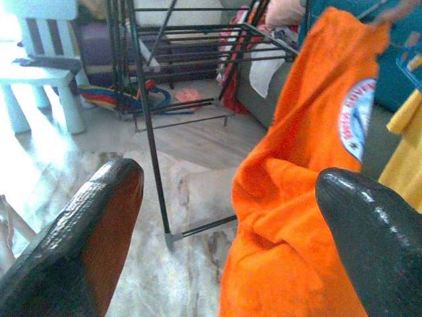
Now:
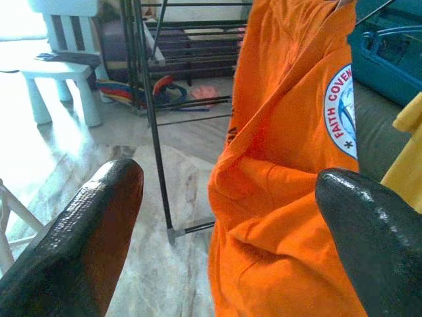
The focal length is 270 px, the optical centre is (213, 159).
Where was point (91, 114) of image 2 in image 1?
[74, 121]
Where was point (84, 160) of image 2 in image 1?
[70, 168]
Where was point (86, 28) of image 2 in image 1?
[65, 32]
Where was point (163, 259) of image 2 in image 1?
[163, 264]
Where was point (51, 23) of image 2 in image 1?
[26, 27]
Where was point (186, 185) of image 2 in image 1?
[178, 189]
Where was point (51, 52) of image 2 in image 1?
[27, 57]
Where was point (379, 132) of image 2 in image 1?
hidden
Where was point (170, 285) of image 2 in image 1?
[172, 290]
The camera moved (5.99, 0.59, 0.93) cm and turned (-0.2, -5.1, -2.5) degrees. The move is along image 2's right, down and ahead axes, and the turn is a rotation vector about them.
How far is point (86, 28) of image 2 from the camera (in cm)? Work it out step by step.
Match in image 1: (65, 32)
Lens distortion: small
With the camera's turn undone = (65, 32) rotated by (0.2, 5.1, 2.5) degrees = (100, 31)
Shift in x = 100 − 86 = 14 px
Pixels from centre = 100 − 213 = -113 px
Depth = (focal length × move right − pixels from centre × move ahead) ÷ shift = (270 × 5.99 − (-113) × 0.93) ÷ 14 = (1617.3 − (-105.09)) ÷ 14 = 1722.39 ÷ 14 = 123.0 cm
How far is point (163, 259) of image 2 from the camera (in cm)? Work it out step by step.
Match in image 1: (163, 264)
Lens distortion: small
With the camera's turn undone = (163, 264) rotated by (0.2, 5.1, 2.5) degrees = (183, 260)
Shift in x = 183 − 163 = 20 px
Pixels from centre = 183 − 213 = -30 px
Depth = (focal length × move right − pixels from centre × move ahead) ÷ shift = (270 × 5.99 − (-30) × 0.93) ÷ 20 = (1617.3 − (-27.9)) ÷ 20 = 1645.2 ÷ 20 = 82.3 cm
